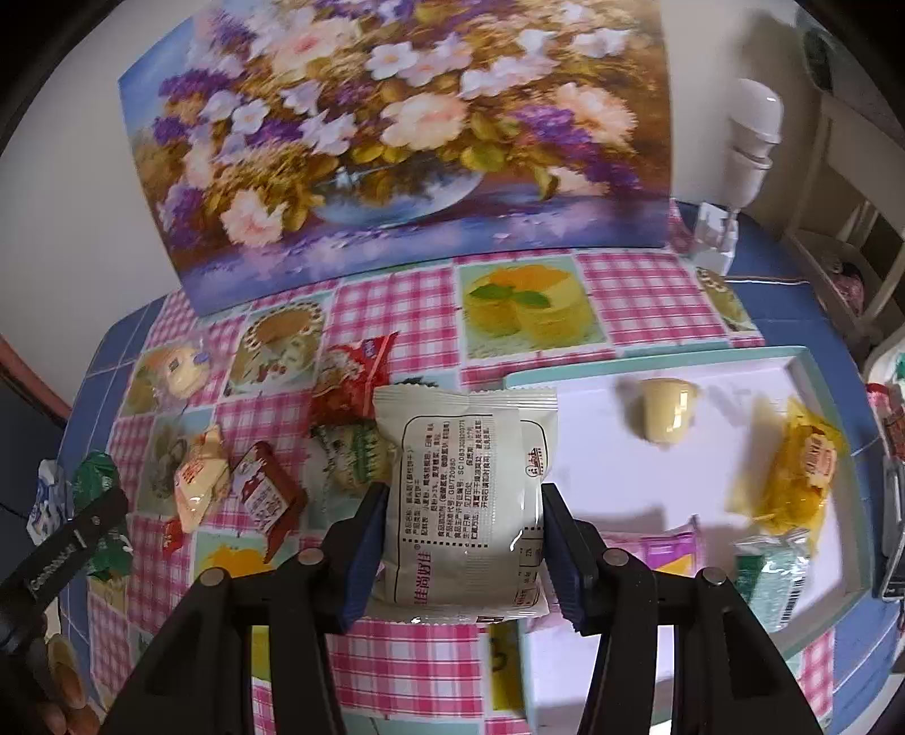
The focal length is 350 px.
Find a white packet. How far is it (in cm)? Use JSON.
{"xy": [466, 565], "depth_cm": 9.4}
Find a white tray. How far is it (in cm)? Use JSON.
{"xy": [617, 480], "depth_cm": 20.4}
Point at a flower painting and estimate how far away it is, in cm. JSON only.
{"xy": [306, 141], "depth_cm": 23.9}
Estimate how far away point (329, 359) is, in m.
0.235
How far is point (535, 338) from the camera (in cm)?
27.2
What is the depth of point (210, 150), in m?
0.224
